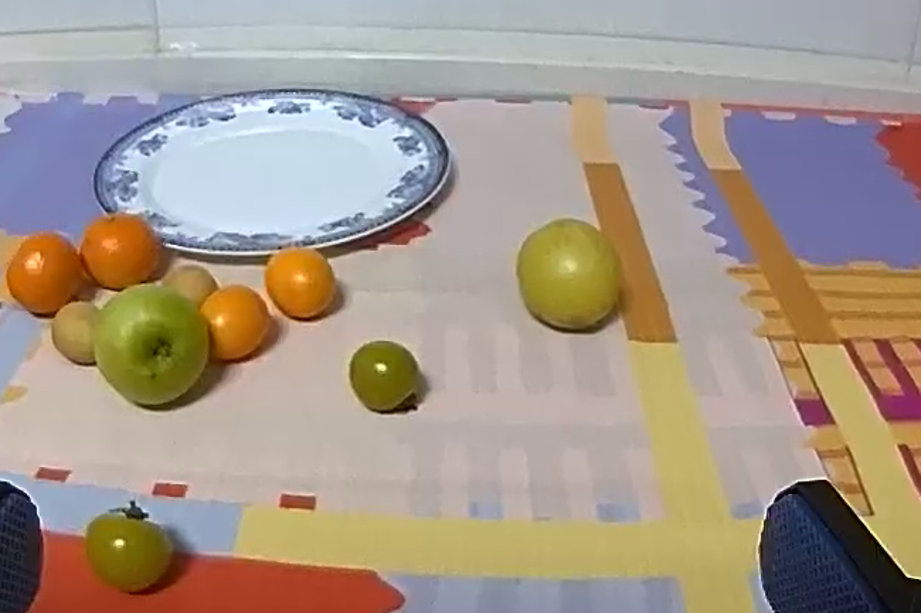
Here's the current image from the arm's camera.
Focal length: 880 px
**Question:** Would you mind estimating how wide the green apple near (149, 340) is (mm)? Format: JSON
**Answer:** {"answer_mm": 49}

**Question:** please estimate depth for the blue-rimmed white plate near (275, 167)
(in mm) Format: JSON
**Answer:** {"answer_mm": 548}

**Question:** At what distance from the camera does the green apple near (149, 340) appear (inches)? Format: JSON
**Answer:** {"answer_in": 13.3}

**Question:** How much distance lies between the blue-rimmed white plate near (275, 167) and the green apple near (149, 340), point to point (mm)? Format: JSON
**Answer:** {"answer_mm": 226}

